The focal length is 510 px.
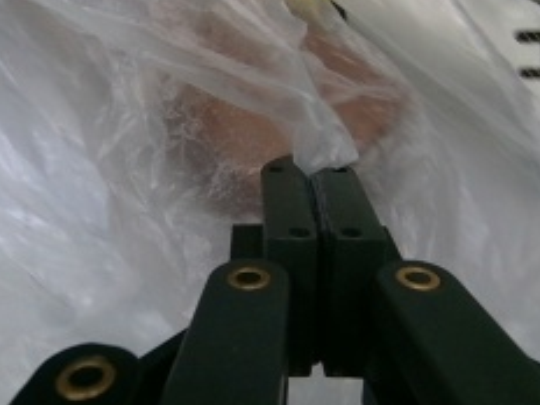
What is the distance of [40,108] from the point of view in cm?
18.3

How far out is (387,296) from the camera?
6.7 centimetres

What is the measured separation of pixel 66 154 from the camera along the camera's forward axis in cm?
17.5

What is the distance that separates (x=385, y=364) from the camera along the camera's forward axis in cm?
7.2

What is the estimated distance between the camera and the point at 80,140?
176 mm

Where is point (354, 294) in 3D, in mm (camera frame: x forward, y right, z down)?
(78, 13, 14)

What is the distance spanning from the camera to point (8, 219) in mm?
170

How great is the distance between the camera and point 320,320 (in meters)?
0.082

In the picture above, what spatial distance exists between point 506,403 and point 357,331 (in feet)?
0.099

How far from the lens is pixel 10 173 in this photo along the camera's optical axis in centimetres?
17.6

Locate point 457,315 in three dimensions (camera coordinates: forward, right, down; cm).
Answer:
(6.5, 2.3, 1.4)

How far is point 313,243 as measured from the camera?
0.078m

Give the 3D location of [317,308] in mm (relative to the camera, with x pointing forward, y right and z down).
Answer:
(82, 8, 17)
